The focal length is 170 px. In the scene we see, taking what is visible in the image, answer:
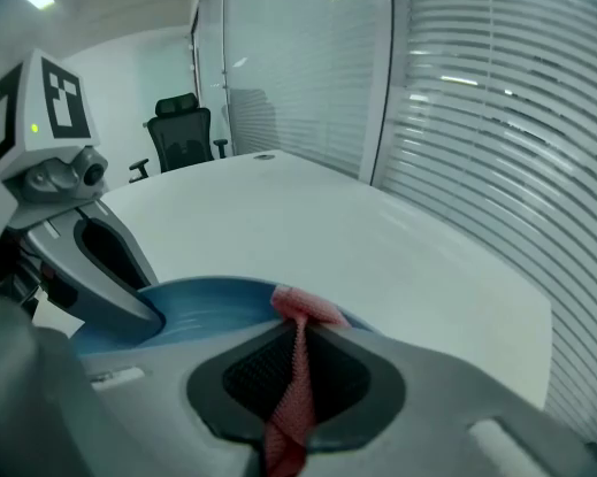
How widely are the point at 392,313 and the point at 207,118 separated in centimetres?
158.9

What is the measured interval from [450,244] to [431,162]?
5.96 inches

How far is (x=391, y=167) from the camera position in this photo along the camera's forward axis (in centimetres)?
31.4

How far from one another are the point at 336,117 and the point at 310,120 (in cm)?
10.8

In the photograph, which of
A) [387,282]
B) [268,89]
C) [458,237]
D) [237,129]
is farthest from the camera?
[237,129]

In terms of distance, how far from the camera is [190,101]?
3.269ft

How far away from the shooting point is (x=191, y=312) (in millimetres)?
114

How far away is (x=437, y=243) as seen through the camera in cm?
19.3

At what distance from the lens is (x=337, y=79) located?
30.8 centimetres

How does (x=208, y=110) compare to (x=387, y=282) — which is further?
(x=208, y=110)

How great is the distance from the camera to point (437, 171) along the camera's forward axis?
0.238m

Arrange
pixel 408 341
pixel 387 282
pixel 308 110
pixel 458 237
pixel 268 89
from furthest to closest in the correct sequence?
pixel 268 89
pixel 308 110
pixel 458 237
pixel 387 282
pixel 408 341

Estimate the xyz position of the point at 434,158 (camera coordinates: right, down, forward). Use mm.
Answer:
(233, -137, 234)

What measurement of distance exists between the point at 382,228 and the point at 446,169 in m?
0.168

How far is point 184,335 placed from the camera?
10.6cm

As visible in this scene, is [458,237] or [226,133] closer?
[458,237]

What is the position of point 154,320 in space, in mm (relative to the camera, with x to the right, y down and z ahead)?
(-105, 60, 100)

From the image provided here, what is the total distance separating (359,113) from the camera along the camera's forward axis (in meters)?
0.313

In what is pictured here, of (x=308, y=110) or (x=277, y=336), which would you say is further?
(x=308, y=110)

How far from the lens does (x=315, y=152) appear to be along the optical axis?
0.484 meters

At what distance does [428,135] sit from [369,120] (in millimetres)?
113

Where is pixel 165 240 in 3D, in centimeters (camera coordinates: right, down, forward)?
(-18.0, 0.4, 20.2)

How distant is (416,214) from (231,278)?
0.282 meters
